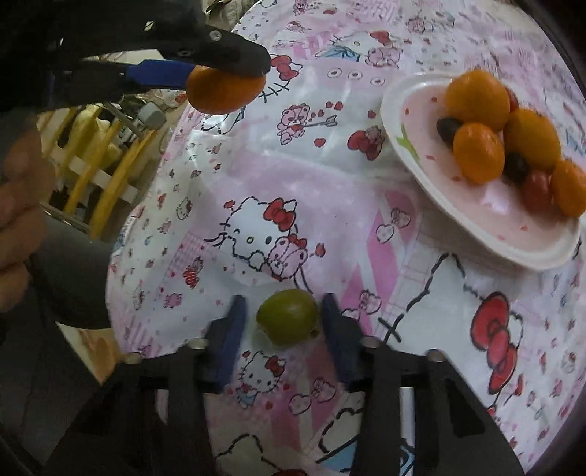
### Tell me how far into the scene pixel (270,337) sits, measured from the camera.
4.3 in

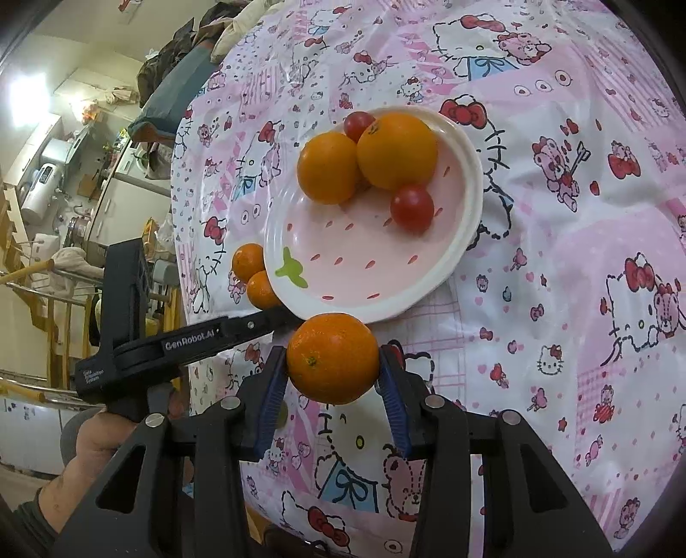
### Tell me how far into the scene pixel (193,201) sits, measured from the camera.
17.3 in

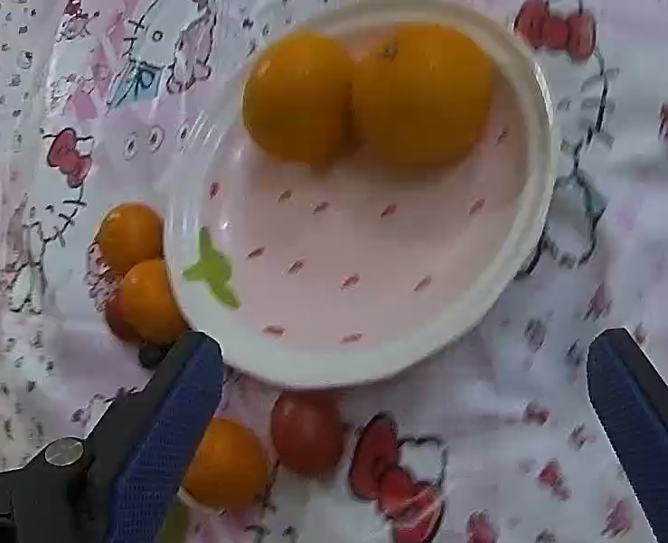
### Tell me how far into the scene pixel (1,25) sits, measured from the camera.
17.3 in

